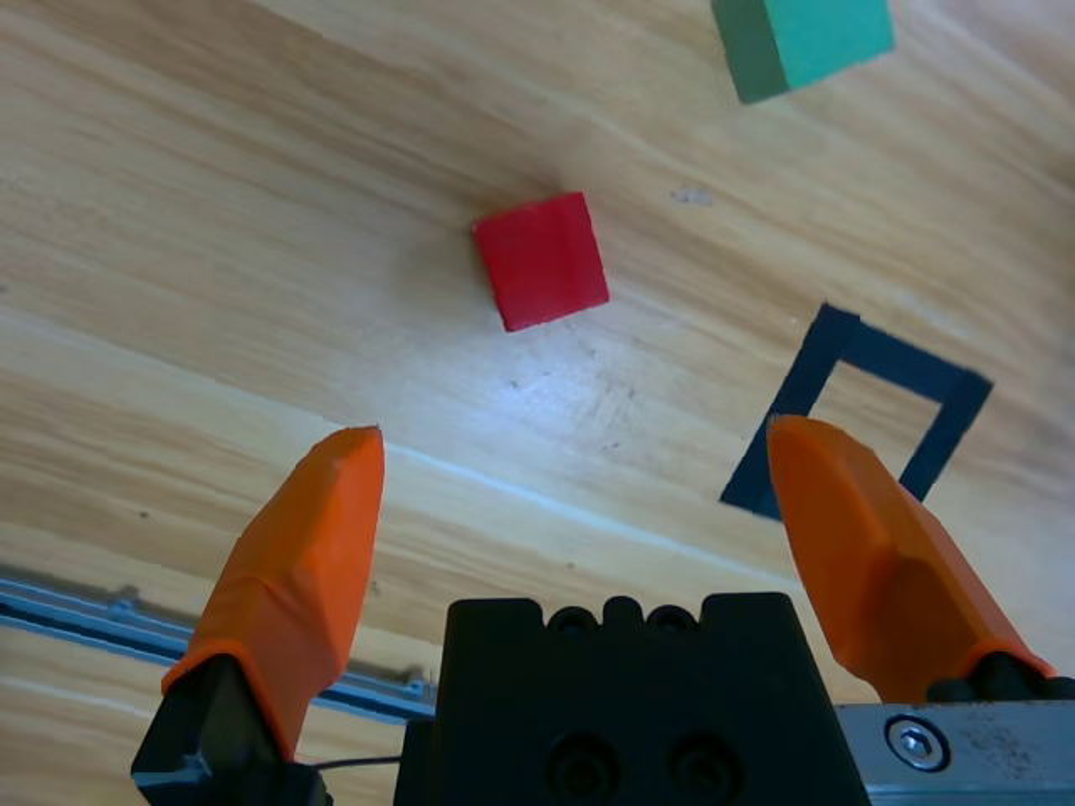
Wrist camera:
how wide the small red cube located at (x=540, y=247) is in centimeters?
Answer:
Just about 3.9 cm.
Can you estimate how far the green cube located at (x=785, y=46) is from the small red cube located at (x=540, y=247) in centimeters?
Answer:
About 10.6 cm, straight-line.
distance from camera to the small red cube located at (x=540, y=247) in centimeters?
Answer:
The small red cube located at (x=540, y=247) sits about 23.0 cm away.
